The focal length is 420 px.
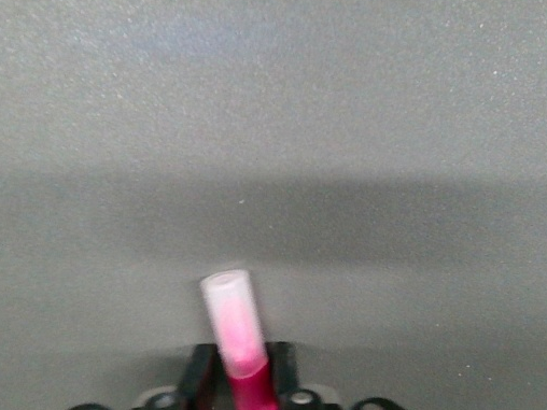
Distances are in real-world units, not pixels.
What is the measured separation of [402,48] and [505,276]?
0.089 meters

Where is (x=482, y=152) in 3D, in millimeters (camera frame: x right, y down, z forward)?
(71, -18, 142)

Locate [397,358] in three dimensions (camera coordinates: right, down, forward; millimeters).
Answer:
(47, 59, 156)

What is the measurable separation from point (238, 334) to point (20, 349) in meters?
0.082

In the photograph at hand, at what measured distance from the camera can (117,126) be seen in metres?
0.136

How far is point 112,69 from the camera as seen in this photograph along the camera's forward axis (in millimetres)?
132

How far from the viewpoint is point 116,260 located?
0.473ft

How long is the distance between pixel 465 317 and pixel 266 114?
0.343 feet

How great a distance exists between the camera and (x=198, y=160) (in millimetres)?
139

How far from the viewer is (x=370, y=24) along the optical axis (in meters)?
0.133

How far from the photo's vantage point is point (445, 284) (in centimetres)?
15.1

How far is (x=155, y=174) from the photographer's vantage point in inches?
5.48

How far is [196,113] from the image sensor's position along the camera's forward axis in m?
0.136

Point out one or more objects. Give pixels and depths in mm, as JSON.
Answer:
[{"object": "pink marker", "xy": [237, 338], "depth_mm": 138}]

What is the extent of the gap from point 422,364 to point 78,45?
163 mm

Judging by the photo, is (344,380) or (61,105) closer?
(61,105)

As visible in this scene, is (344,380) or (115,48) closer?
(115,48)
